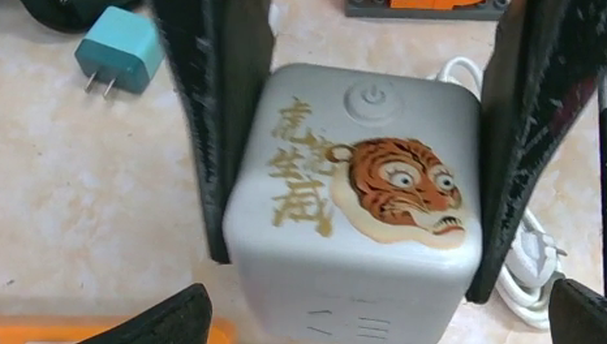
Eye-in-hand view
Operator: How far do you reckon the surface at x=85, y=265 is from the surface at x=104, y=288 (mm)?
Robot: 19mm
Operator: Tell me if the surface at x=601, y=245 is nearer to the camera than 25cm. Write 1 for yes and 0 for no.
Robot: 0
